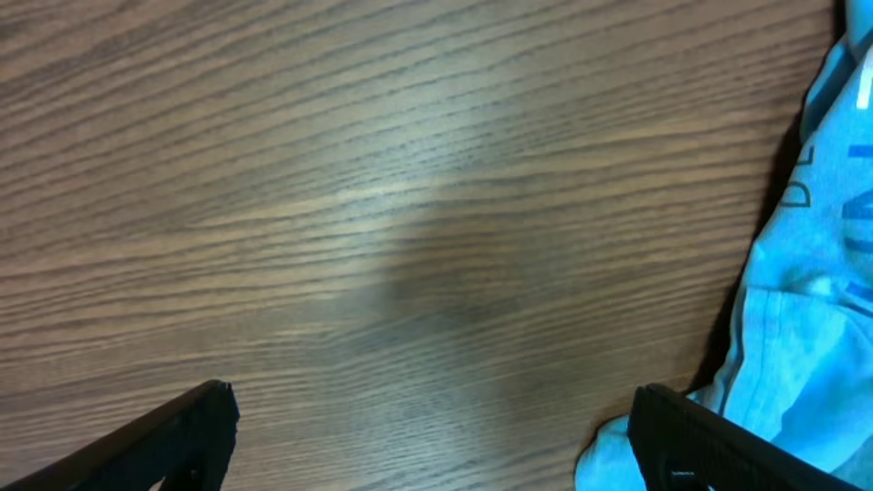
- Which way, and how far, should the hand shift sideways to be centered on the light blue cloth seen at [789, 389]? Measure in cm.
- 17.0 centimeters to the right.
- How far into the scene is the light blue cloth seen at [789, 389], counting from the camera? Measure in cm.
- Roughly 20.9 centimeters from the viewpoint.
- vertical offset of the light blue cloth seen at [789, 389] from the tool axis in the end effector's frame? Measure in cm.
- It's 7.9 centimeters down in the gripper's frame.
